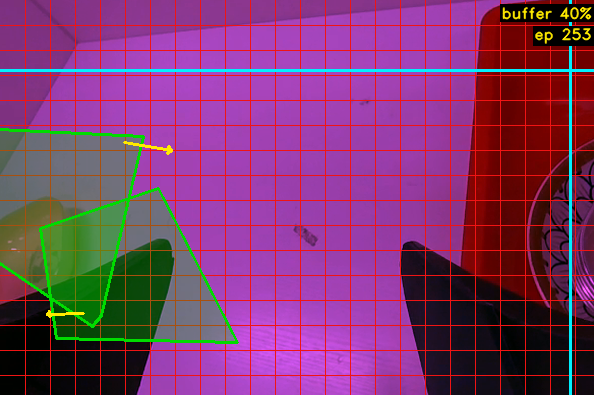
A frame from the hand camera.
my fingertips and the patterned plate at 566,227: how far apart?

0.255 m

